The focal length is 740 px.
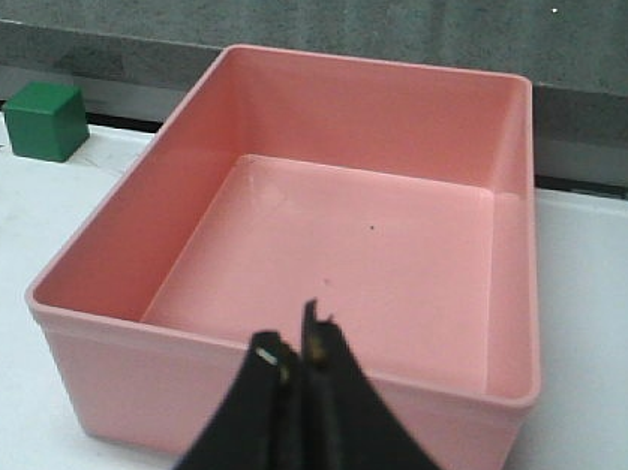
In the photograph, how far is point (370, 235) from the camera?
0.557 meters

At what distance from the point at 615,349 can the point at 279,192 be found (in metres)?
0.267

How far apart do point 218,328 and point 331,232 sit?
0.125m

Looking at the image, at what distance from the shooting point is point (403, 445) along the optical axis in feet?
0.270

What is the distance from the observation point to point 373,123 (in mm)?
594

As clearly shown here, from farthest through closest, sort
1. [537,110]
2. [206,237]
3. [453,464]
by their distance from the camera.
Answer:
[537,110]
[206,237]
[453,464]

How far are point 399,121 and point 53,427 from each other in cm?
33.8

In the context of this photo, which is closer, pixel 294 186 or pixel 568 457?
pixel 568 457

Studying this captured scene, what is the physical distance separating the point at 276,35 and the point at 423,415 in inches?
15.59

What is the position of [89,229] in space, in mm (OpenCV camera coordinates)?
(-122, -3, 396)

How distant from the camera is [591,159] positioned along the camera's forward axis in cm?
60.7

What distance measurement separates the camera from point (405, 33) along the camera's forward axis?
2.100 feet

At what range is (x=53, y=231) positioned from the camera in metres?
0.553

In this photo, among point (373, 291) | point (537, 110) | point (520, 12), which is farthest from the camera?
point (520, 12)

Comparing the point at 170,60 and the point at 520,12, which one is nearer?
the point at 170,60

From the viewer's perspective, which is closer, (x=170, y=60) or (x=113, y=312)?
(x=113, y=312)

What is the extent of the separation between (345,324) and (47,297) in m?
0.195

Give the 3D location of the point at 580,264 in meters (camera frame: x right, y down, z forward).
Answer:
(0.191, 0.020, 0.543)

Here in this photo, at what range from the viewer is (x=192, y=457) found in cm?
8.0

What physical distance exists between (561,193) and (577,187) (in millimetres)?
24

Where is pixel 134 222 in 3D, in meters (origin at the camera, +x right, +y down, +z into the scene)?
(-0.110, -0.008, 0.450)

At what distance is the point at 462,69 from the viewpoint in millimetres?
555

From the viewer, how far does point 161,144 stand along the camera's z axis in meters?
0.471
